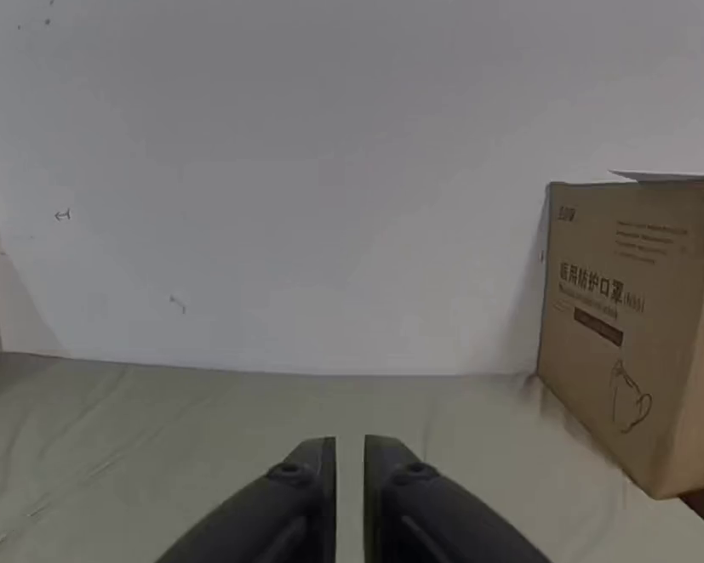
For the log: distance between pixel column 299, row 353 and pixel column 341, row 268?
A) 31.1 inches
B) 9.4 inches
C) 17.1 inches
B
Depth to pixel column 341, row 268, please.
A) 63.9 inches
B) 45.4 inches
C) 32.3 inches
B
How far from the camera would you say pixel column 604, row 84 is?
A) 78.8 inches
B) 148.5 inches
C) 41.8 inches
C
Camera-to-pixel column 379, row 162 range?
A) 23.2 inches
B) 43.7 inches
B
If you measured straight from pixel column 379, row 162 to pixel column 104, row 274 with a ruler, what would you get?
A) 14.7 inches
B) 29.8 inches
B
